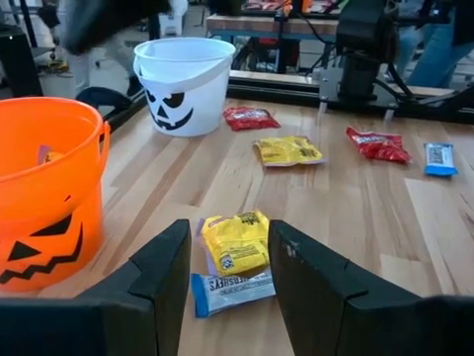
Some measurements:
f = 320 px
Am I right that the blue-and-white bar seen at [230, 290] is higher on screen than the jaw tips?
No.
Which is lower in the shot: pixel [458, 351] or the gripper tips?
In the shot, pixel [458, 351] appears lower than the gripper tips.
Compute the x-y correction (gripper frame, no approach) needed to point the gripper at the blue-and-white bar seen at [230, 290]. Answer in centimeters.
The gripper should go 1.0 centimeters right and 10.2 centimeters down.
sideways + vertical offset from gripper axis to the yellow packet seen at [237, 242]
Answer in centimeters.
The alignment correction needed for the yellow packet seen at [237, 242] in the tool frame is 1.8 centimeters right and 8.6 centimeters down.
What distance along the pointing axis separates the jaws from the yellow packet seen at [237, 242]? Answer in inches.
Something like 5.5 inches.
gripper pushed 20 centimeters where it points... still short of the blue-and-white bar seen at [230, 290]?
no
